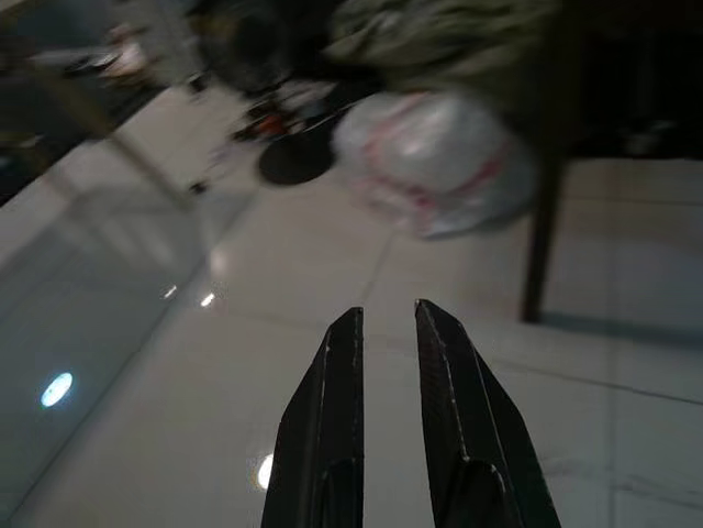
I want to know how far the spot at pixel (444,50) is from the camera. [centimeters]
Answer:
about 111.3 cm
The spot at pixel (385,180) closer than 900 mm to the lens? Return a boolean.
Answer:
false
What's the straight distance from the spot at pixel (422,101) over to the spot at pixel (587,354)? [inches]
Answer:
about 27.6 in
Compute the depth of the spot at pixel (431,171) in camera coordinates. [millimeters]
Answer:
about 1063 mm
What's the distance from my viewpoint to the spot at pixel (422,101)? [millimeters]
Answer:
about 1126 mm
